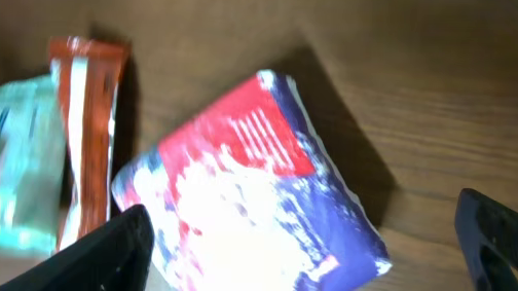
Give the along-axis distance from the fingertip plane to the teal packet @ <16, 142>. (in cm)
About 11.6 centimeters
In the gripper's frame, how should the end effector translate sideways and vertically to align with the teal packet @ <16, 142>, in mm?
Left 185 millimeters / down 43 millimeters
